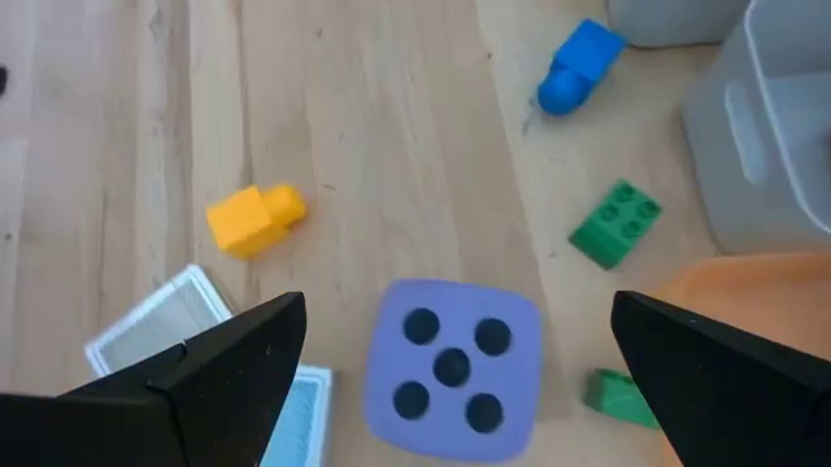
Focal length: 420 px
Should the operator aim the camera further left or right to frame the grey bin at [757, 108] in the middle?
(A) right
(B) left
A
To look directly at the grey bin at [757, 108], should a person facing the camera head-on turn right or left?
(A) right
(B) left
B
